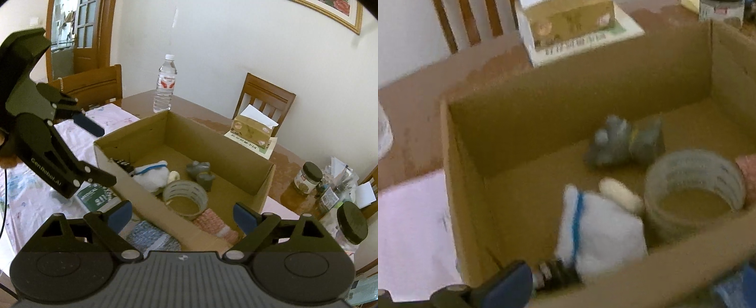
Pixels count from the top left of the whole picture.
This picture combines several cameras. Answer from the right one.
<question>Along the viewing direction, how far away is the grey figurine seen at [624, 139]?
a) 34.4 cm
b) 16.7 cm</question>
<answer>a)</answer>
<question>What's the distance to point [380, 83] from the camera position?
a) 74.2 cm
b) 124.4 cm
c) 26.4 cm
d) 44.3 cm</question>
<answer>b)</answer>
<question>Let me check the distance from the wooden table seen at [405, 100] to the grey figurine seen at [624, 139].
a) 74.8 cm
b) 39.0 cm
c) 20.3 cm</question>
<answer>b)</answer>
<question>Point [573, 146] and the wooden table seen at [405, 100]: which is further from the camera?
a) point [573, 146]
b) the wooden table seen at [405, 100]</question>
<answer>b)</answer>
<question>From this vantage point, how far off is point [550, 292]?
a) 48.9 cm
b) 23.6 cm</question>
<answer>b)</answer>
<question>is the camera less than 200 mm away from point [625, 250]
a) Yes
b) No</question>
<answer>b)</answer>
